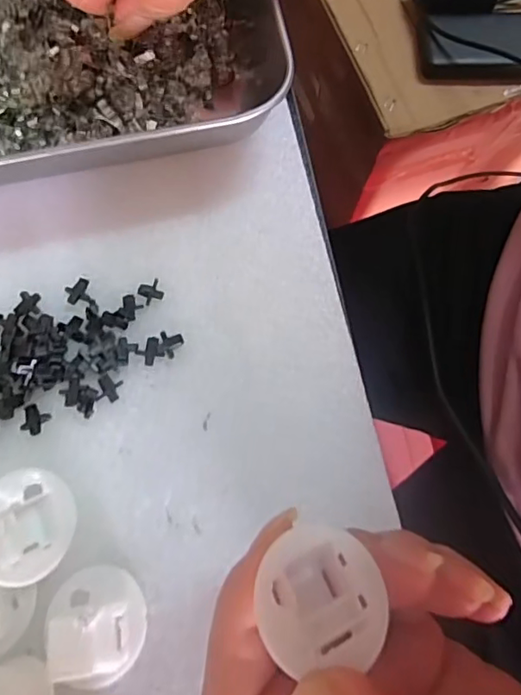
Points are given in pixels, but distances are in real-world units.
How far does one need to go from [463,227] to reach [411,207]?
5.1 centimetres

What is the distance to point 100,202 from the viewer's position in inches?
9.19

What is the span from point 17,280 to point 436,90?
48.4cm

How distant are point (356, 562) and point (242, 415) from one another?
76 mm

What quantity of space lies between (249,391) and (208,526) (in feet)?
0.155

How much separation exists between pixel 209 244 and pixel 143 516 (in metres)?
0.102

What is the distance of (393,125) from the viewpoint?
517mm

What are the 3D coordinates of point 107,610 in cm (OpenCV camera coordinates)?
(-4.8, 7.6, 21.4)

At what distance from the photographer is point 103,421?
0.226m

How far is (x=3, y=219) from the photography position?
23.2 cm

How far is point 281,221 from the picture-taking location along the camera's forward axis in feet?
0.760

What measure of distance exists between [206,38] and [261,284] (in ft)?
0.402

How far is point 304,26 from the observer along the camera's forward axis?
609mm

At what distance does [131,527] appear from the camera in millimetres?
225

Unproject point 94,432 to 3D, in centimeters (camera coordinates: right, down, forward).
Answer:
(-6.1, 2.4, 22.5)

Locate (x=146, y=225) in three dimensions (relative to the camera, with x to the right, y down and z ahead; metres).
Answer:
(-0.049, -0.057, 0.233)

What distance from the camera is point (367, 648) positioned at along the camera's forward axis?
0.157 metres

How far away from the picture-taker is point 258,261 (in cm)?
23.1
